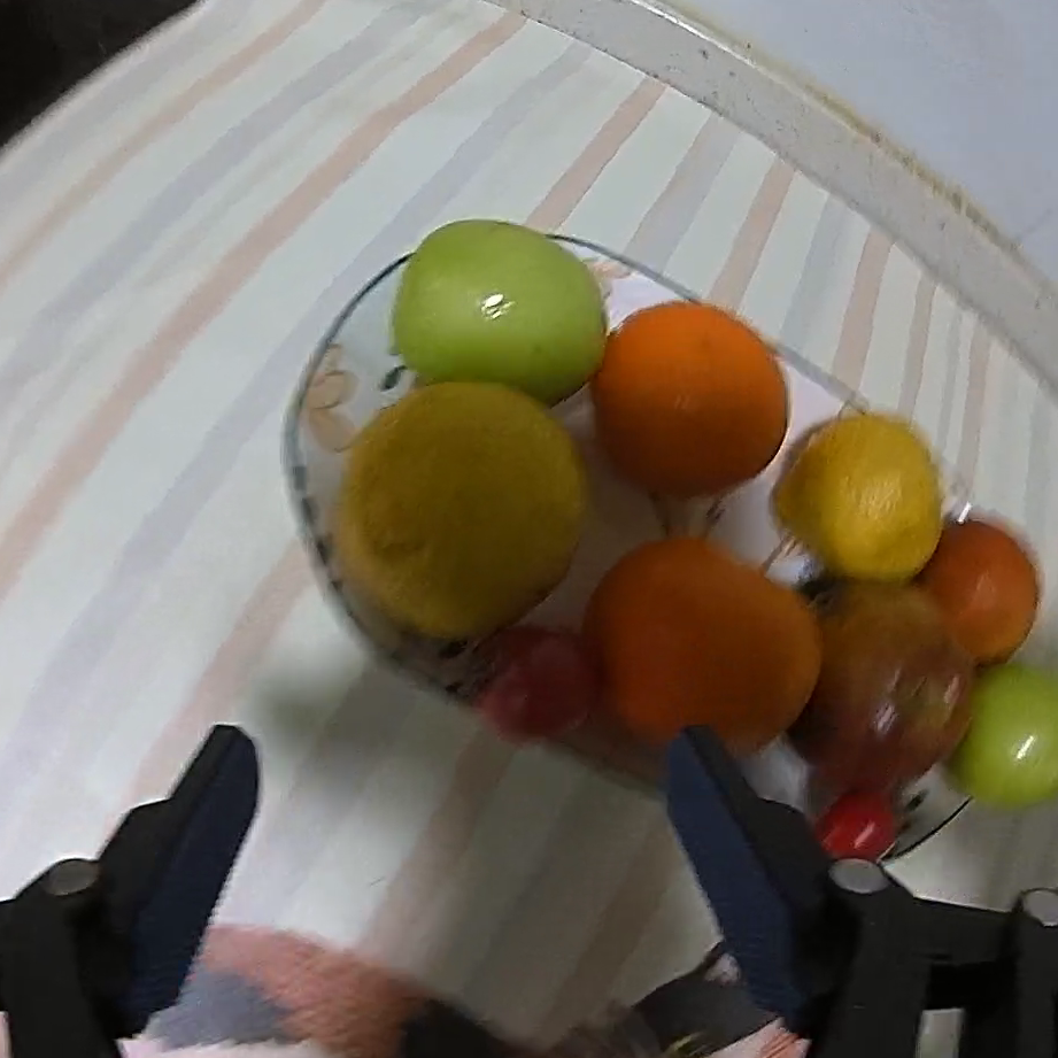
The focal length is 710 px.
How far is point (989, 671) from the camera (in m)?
0.180
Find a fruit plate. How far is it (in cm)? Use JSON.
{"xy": [354, 379], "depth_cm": 20.4}
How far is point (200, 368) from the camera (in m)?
0.220
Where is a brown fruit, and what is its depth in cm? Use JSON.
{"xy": [890, 701], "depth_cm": 16.5}
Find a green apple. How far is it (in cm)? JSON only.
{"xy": [495, 302], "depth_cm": 17.6}
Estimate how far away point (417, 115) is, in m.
0.266
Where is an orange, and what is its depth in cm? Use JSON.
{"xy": [686, 390], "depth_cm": 18.6}
